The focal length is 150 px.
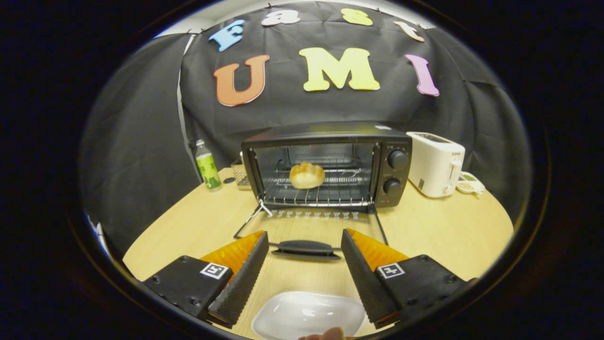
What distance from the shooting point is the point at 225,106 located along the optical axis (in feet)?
1.940

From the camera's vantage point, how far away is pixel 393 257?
8.2cm

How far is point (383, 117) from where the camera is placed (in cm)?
56.9

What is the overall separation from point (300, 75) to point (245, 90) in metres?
0.260

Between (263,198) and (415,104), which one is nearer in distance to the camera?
(263,198)

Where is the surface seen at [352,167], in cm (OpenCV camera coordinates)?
(14.1, -2.9, 45.1)

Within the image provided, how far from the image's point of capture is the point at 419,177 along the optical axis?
0.359 m

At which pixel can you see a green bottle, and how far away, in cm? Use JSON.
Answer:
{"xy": [206, 166], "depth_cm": 42.9}

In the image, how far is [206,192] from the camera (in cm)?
48.4

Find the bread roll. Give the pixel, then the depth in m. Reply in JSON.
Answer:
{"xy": [306, 175], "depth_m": 0.305}

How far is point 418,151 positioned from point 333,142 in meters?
0.291

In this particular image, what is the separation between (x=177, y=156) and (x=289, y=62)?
0.753 meters

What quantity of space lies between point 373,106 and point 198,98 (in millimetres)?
856

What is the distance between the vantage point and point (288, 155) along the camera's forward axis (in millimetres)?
507

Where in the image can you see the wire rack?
(318, 193)

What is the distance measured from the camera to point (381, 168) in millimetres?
264

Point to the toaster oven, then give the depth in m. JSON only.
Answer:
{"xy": [326, 162], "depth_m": 0.509}

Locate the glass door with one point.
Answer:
(310, 226)

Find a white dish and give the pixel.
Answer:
(310, 314)

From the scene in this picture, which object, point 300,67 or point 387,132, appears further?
point 300,67

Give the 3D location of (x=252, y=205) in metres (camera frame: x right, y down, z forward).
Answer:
(-0.146, 0.092, 0.396)

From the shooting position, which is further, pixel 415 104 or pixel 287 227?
pixel 415 104

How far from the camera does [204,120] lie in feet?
2.021
